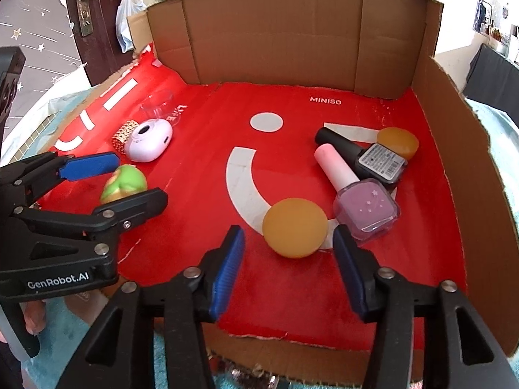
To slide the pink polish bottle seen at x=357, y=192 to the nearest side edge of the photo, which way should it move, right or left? Right
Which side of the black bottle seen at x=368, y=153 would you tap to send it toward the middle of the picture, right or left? Right
